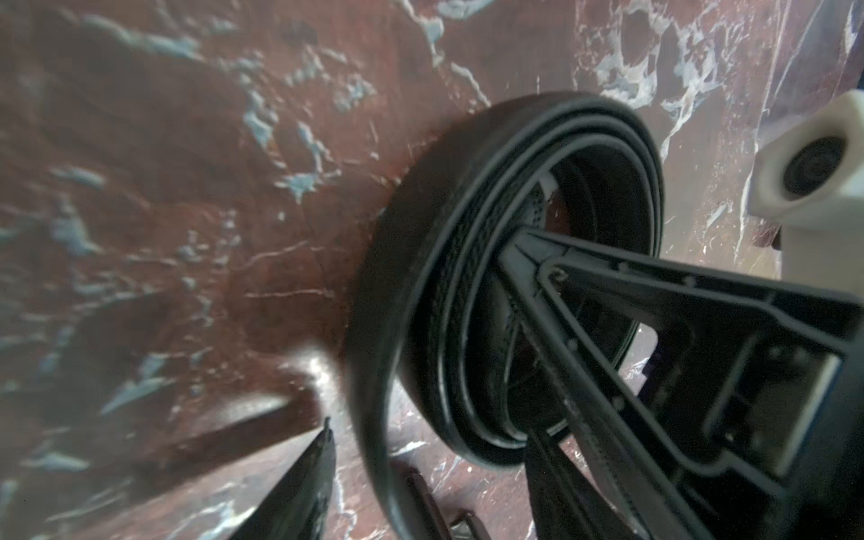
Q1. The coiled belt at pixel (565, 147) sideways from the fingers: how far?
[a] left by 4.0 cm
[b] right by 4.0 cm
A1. b

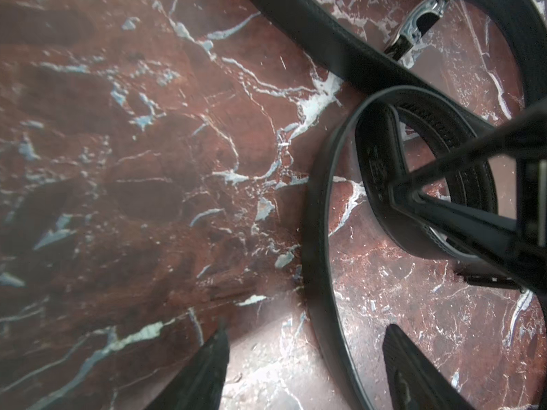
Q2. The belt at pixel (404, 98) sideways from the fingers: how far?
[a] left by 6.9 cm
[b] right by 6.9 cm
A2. b

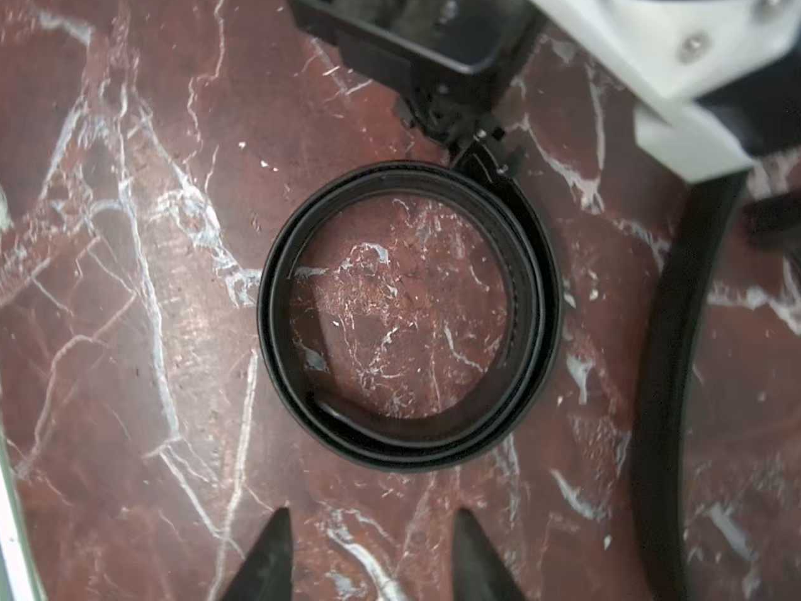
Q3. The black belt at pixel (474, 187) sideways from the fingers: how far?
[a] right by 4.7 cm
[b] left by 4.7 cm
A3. a

